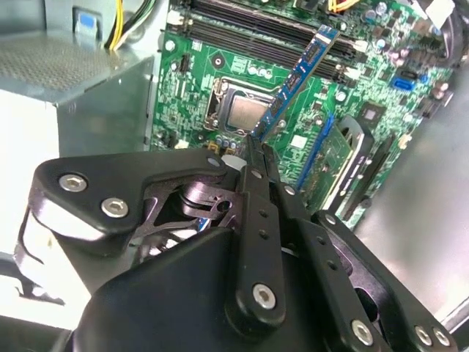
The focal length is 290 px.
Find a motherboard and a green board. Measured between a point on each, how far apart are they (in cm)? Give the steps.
Motherboard: at (230, 53), depth ≈ 25.1 cm
Green board: at (185, 125), depth ≈ 28.8 cm
Gap in the image plane ≈ 7.2 cm
Depth gap = 28.8 - 25.1 = 3.7 cm
Distance = √(gap in the image plane² + depth gap²) = √(7.2² + 3.7²) = 8.1 cm
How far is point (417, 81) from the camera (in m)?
0.246
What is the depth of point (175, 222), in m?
0.112
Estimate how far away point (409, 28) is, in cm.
22.9
